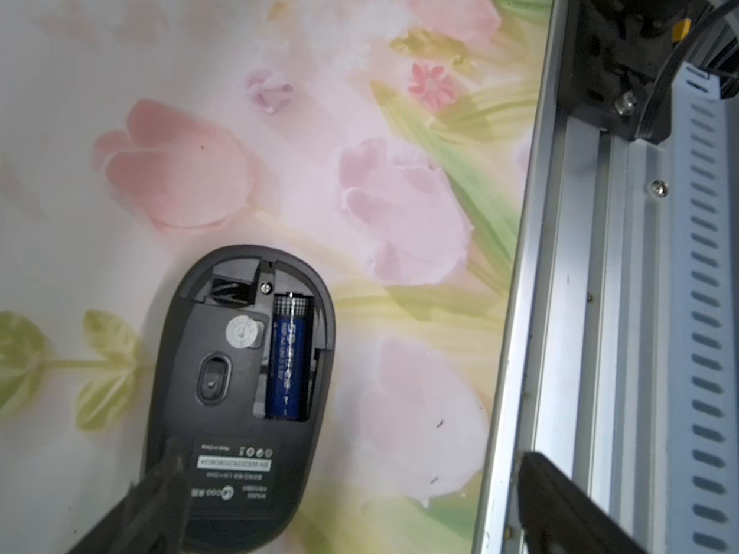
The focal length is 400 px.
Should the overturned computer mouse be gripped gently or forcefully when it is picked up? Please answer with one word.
Gently
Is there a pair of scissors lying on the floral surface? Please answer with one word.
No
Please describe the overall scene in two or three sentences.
A dark computer mouse lies upside down on a surface printed with pink tulips and green leaves, and its open compartment holds a blue battery. Along the right side run silver metal rails beside a pale slotted strip. Two dark, blurred gripper tips are visible at the bottom edge.
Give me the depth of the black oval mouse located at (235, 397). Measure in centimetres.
13.2
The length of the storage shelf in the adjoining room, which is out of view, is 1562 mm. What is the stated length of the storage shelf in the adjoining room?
The stated length of the storage shelf is 1562 mm.
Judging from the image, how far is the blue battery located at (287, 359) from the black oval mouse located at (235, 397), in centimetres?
2.0
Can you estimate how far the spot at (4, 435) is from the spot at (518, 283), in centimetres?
21.6
